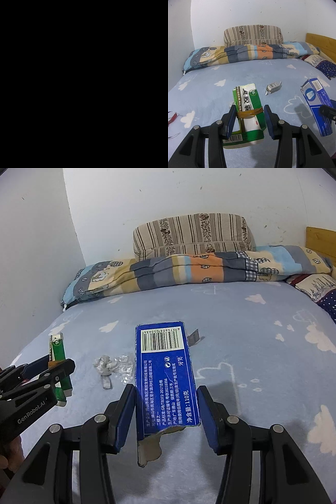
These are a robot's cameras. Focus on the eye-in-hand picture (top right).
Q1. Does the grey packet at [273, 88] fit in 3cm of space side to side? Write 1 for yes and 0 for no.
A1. 0

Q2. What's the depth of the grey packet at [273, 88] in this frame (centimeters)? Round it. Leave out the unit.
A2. 34

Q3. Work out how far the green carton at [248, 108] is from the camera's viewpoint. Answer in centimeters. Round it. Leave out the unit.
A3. 11

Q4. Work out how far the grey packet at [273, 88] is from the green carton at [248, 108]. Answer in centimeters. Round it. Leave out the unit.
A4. 26

